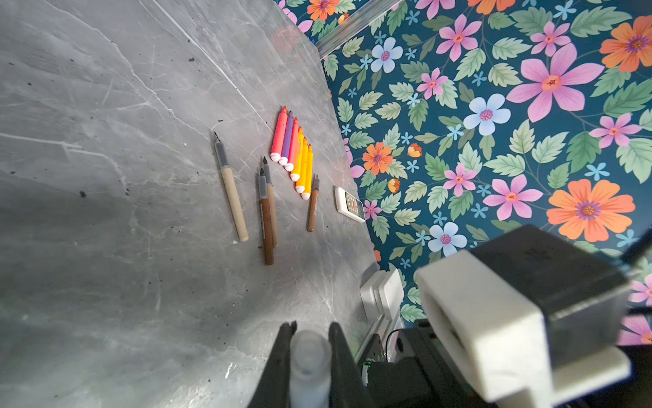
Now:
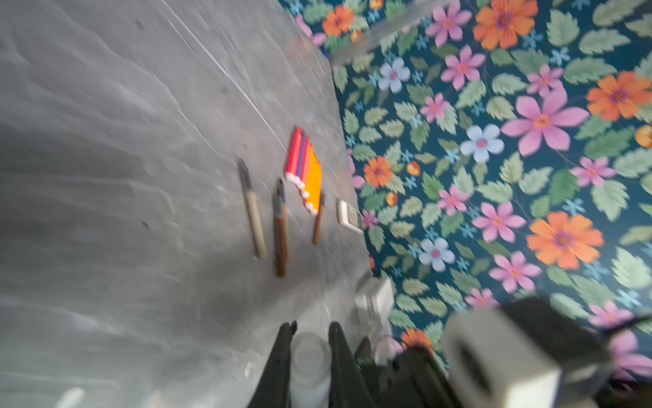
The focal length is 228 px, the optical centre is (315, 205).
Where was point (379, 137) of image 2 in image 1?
[375, 121]
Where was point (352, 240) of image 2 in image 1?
[353, 229]
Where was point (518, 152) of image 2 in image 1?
[527, 120]
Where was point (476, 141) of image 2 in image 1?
[480, 114]
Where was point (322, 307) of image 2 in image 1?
[323, 302]
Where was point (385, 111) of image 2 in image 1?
[380, 94]
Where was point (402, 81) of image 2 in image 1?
[396, 60]
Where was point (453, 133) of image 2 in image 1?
[454, 107]
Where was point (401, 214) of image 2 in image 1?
[406, 201]
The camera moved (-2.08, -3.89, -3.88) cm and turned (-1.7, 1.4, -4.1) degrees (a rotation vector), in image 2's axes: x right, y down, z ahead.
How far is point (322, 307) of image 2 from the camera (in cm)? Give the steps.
Match in image 1: (323, 302)
Lens distortion: small
With the camera's turn undone = (323, 302) rotated by (1.7, -1.4, 4.1) degrees = (311, 294)
Disparity in y = 294 - 307 = -13 px
Pixels from centre = 294 - 205 = 89 px
Depth = (focal length · move down - pixels from centre · move ahead) / disparity = (228 · (-3.89) - 89 · (-3.88)) / (-13) = (-886.92 - (-345.32)) / (-13) = -541.6 / (-13) = 41.7 cm
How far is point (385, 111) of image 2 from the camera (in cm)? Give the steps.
Match in image 1: (380, 94)
Lens distortion: small, but non-square pixels can throw off triangulation
Depth ≈ 70.0 cm
